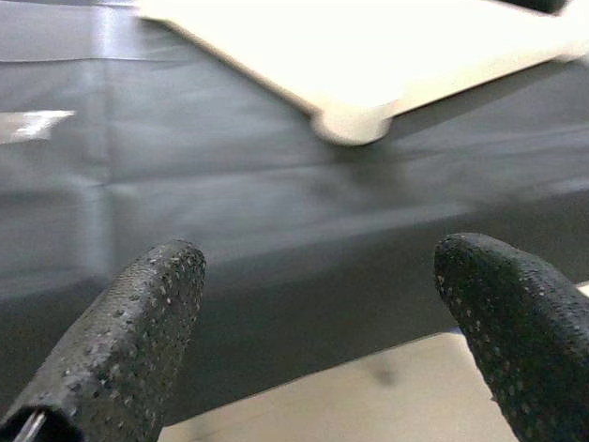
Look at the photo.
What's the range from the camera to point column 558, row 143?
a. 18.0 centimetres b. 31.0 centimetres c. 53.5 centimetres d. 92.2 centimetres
b. 31.0 centimetres
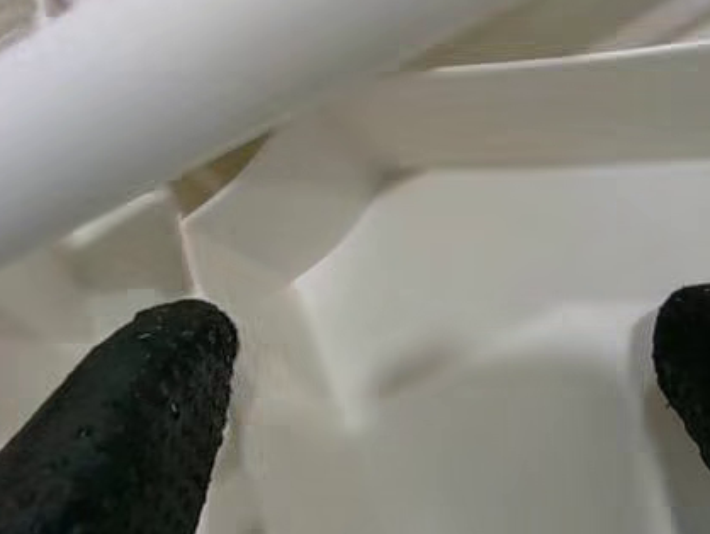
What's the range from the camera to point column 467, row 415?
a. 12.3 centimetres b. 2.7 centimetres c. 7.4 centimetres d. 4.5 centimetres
a. 12.3 centimetres
